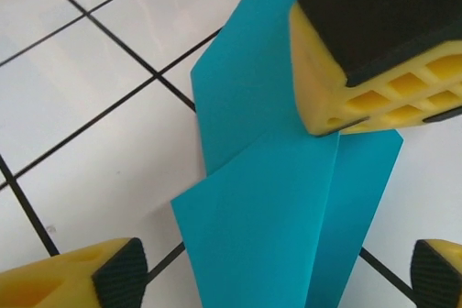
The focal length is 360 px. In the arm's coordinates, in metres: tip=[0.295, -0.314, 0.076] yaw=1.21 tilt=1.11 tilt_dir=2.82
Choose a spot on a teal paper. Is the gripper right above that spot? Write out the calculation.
Teal paper: at (273, 226)
Where the gripper would land: (284, 278)
Error right in the image ≈ -0.003 m
Error up in the image ≈ 0.016 m
Image right, in the arm's axes = (cos(yaw), sin(yaw)) = (cos(1.21), sin(1.21)) = (0.353, 0.936)
Image up, in the arm's axes = (-sin(yaw), cos(yaw)) = (-0.936, 0.353)
Move = error right × image right + error up × image up = -0.003 × (0.353, 0.936) + 0.016 × (-0.936, 0.353) = (-0.016, 0.003) m
New position = tip + move = (0.295, -0.314) + (-0.016, 0.003) = (0.279, -0.311) m
Length of the move = √((-0.016)² + 0.003²) = 0.016 m
Lined up (within 0.02 m)? 0.016 < 0.02, so yes
